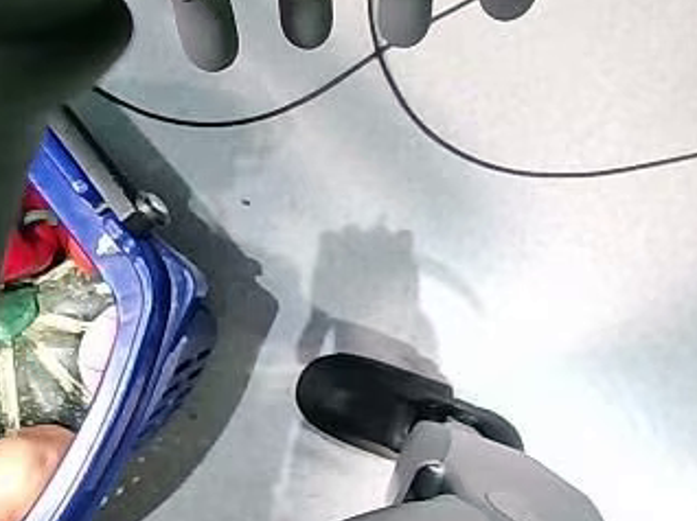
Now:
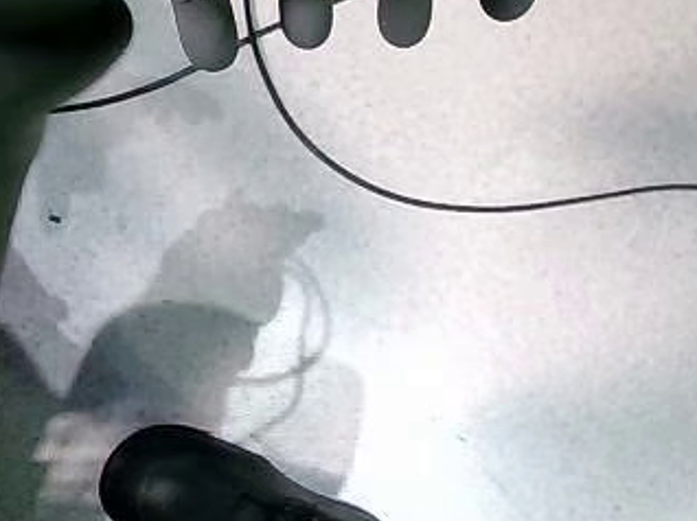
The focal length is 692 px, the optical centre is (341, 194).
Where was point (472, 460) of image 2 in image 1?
[580, 377]
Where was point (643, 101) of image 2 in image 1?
out of view
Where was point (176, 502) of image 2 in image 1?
[353, 403]
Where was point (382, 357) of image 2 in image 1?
[500, 297]
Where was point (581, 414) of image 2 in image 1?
[674, 339]
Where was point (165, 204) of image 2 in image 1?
[323, 187]
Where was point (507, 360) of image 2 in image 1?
[606, 296]
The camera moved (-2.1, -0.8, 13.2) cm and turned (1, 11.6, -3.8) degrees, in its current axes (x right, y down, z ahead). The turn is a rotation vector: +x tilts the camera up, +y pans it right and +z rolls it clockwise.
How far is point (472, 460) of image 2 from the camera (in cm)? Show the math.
In image 1: (580, 377)
Lens distortion: small
Without the rotation = (580, 377) rotated by (-1, -11.6, 3.8) degrees = (420, 392)
Parallax in y = 392 - 460 = -68 px
Pixels from centre = 392 - 194 = 198 px
Depth = (focal length * move down - pixels from centre * move ahead) / parallax = (692 * (-0.8) - 198 * 13.2) / (-68) = (-553.6 - 2613.6) / (-68) = -3167.2 / (-68) = 46.6 cm
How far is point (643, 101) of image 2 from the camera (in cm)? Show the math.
In image 1: out of view, so can't triangulate
Estimated depth: about 52.2 cm
